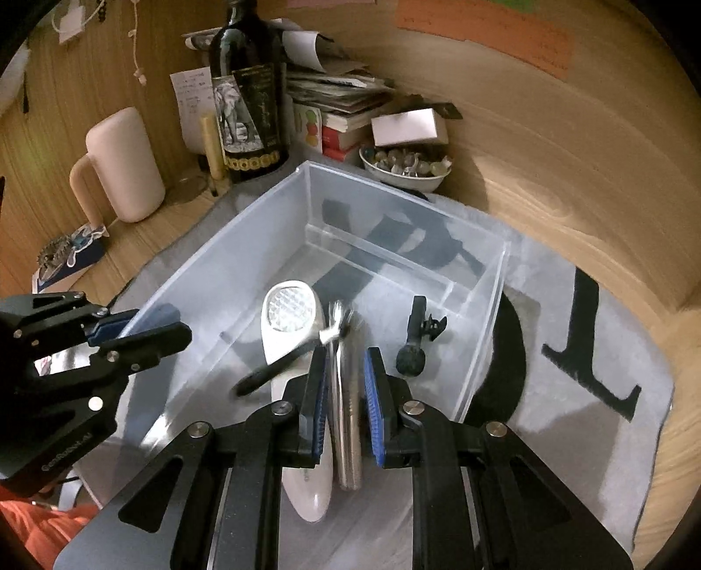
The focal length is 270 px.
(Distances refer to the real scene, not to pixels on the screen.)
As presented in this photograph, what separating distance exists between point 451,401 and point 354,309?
0.327 ft

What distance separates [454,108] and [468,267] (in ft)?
0.65

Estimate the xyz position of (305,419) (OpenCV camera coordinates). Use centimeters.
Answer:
(-1.1, 3.9, 7.4)

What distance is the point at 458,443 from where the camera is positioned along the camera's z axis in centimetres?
6.7

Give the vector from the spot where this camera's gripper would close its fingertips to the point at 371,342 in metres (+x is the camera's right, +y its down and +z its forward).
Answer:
(0.019, 0.001, 0.063)

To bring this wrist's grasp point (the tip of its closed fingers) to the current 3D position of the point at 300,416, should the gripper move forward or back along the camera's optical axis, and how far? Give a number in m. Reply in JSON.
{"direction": "back", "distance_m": 0.053}

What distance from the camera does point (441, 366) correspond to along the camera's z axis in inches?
7.18

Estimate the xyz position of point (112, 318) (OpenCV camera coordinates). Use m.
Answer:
(-0.125, 0.015, 0.106)

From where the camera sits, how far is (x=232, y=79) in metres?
0.17

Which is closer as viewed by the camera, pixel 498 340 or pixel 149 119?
pixel 498 340

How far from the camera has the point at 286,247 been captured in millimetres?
221

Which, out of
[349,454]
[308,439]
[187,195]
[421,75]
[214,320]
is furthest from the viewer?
[187,195]

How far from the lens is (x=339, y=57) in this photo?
26.4 centimetres

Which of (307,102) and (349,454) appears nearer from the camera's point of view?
(349,454)

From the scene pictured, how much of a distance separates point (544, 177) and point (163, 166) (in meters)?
0.53

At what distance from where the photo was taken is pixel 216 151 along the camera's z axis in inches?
11.96

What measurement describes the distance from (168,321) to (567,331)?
1.080 feet

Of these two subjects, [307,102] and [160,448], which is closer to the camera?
[160,448]

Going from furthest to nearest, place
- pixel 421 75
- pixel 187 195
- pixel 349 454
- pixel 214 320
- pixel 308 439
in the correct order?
1. pixel 187 195
2. pixel 421 75
3. pixel 214 320
4. pixel 349 454
5. pixel 308 439

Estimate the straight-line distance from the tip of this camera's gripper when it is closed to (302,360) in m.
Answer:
0.03

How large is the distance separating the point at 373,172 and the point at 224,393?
0.835ft

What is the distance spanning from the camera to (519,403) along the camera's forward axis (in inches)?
6.40

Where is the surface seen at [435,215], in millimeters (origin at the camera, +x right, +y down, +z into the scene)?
(62, -51, 169)

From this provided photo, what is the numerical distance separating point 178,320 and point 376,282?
0.503 ft

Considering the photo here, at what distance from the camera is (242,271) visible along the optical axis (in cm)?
18.3

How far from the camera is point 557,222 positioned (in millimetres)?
257

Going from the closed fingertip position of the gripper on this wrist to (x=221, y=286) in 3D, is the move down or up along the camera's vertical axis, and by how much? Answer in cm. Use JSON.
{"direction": "up", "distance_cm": 3.9}
